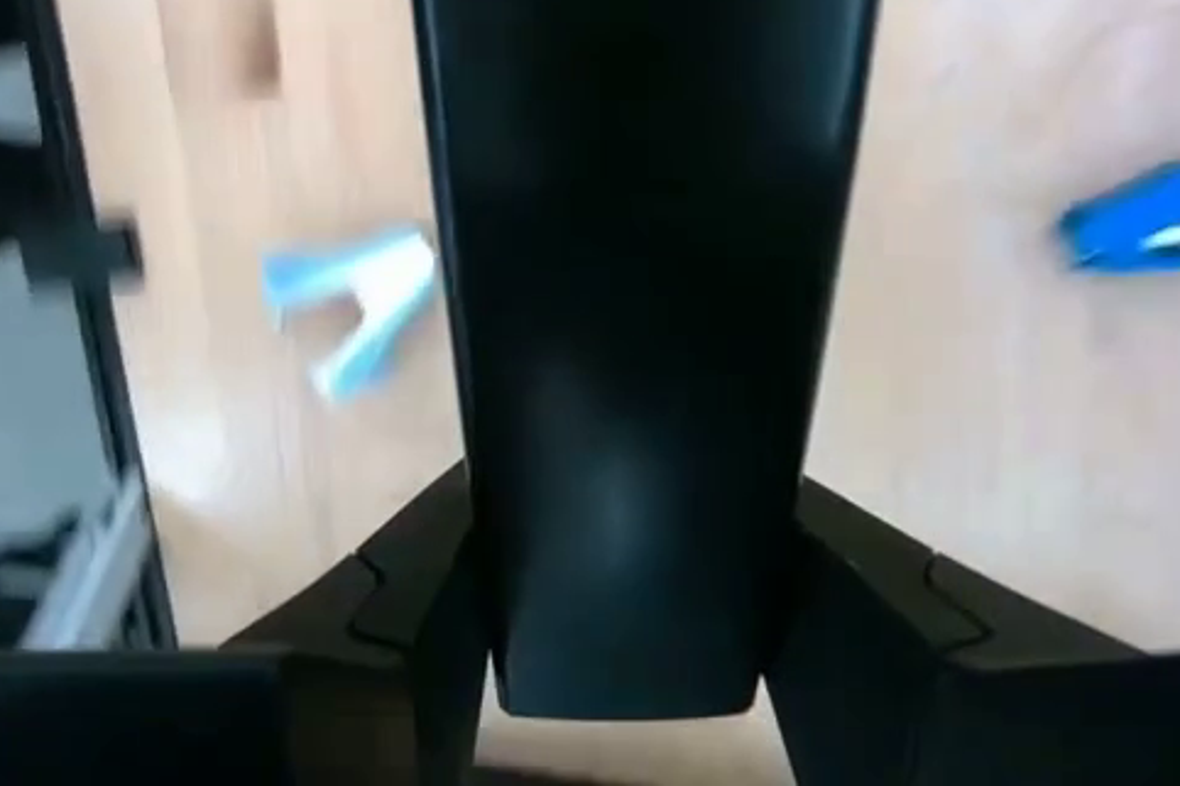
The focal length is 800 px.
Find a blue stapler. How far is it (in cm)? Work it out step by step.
Location: (1171, 221)
Edge pixels: (1169, 165), (1178, 267)
Size in pixels = √((1178 - 1169)² + (267 - 165)²) = 102 px
Real size ≈ 2.4 cm
Distance from the camera = focal length × real size / size in pixels = 800 × 2.4 / 102 = 18.8 cm
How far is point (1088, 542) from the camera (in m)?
0.213
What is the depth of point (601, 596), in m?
0.081
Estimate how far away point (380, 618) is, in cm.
6.2
